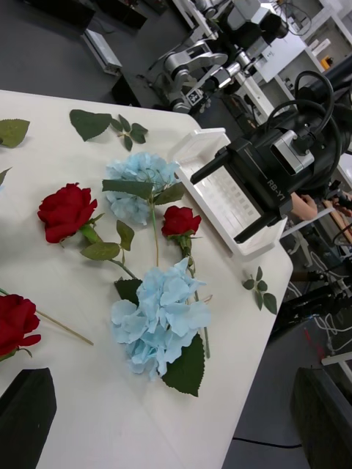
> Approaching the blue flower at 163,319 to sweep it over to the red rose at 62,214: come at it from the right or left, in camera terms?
right
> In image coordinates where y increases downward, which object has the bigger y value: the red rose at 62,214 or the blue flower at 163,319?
the blue flower
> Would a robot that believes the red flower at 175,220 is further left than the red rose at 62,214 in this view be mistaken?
yes
